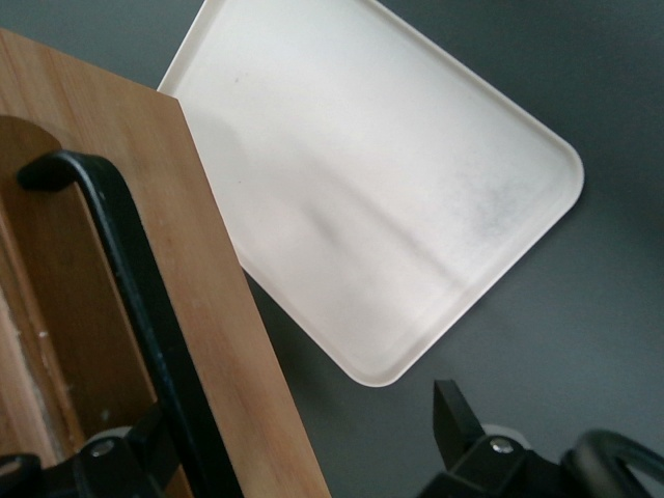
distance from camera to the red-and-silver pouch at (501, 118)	can't see any red-and-silver pouch
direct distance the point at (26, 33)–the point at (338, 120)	44cm
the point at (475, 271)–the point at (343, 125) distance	17cm
